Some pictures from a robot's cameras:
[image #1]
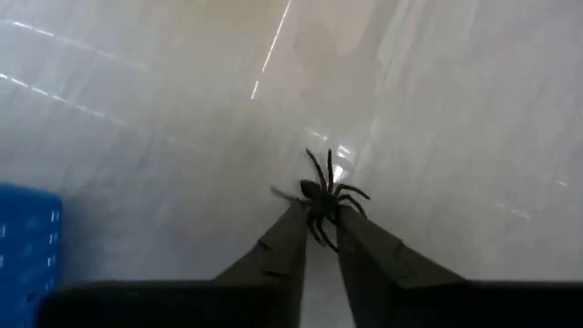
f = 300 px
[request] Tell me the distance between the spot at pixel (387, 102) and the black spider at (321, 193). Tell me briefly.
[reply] My estimate is 3.4 centimetres.
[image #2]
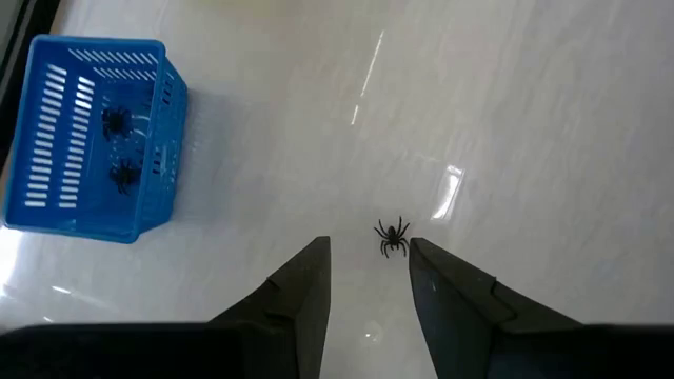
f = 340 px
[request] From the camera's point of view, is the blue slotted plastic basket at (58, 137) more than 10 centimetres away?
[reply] yes
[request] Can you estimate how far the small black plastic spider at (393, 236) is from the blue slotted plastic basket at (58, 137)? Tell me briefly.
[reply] Straight line: 29.4 centimetres.
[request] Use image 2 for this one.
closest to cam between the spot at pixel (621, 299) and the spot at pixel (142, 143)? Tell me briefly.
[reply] The spot at pixel (621, 299) sits closer.
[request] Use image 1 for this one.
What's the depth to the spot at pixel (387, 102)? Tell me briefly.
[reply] It's roughly 8.9 centimetres from the lens.
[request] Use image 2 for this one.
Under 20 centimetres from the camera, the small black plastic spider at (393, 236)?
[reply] no
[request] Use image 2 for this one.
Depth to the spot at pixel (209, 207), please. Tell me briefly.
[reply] It's 30.0 centimetres away.
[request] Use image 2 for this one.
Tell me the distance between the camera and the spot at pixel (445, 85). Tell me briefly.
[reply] Around 28.3 centimetres.
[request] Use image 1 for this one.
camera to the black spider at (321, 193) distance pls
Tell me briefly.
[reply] Depth: 9.0 centimetres.
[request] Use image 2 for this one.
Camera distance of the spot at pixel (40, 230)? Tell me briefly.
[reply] Its depth is about 25.1 centimetres.
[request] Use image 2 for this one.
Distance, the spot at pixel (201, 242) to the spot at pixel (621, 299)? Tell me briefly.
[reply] roughly 34.0 centimetres
